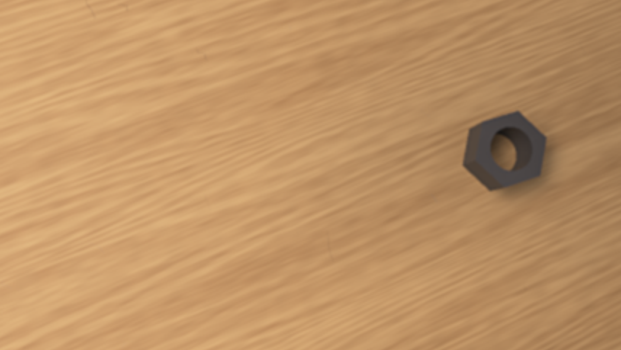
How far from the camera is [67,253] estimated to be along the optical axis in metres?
0.212

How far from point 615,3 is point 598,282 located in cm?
11.5

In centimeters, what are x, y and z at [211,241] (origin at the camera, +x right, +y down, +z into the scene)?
(-3.6, 2.4, 21.8)

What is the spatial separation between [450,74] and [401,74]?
0.020m

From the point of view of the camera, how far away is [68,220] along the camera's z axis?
214 millimetres

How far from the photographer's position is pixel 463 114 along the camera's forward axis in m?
0.236

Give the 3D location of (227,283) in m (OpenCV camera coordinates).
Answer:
(-0.030, 0.039, 0.217)

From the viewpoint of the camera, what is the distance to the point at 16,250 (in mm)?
211

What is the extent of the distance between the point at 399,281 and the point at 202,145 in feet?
0.290

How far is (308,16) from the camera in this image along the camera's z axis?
0.234 metres

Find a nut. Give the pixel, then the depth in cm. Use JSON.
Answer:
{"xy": [521, 143], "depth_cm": 23.0}

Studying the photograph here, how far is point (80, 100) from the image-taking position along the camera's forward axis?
0.220 meters

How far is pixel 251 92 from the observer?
227 millimetres

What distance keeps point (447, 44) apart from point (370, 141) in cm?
5.0

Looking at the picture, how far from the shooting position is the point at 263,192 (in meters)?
0.223
